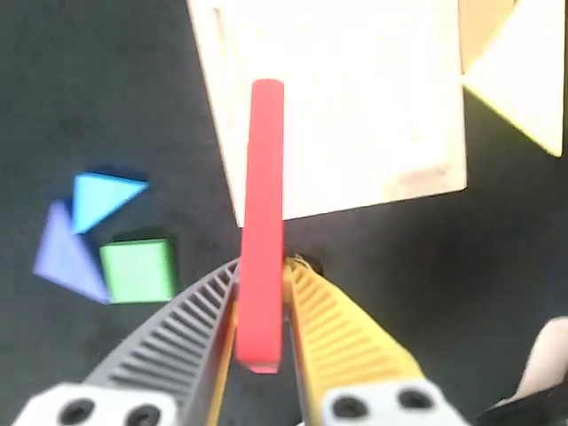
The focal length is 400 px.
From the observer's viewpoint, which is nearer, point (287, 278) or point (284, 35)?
point (287, 278)

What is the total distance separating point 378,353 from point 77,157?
7.48 inches

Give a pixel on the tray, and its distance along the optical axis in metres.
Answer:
(355, 98), 0.196 metres

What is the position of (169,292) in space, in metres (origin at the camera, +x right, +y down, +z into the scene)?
(-0.059, 0.048, 0.231)

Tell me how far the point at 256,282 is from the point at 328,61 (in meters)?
0.132

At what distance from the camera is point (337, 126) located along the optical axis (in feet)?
0.659

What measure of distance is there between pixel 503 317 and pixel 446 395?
63 millimetres

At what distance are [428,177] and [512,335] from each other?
0.115m

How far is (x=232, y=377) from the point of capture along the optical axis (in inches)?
10.24

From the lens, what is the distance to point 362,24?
186mm

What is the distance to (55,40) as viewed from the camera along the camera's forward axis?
0.663 feet

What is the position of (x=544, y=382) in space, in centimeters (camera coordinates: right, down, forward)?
(16.4, 10.6, 24.3)

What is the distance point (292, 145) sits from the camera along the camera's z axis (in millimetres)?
205

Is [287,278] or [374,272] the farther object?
[374,272]

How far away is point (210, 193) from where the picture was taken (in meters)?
0.223

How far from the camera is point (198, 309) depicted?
0.101m

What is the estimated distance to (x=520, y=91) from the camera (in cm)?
19.3

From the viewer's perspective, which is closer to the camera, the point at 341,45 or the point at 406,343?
the point at 341,45
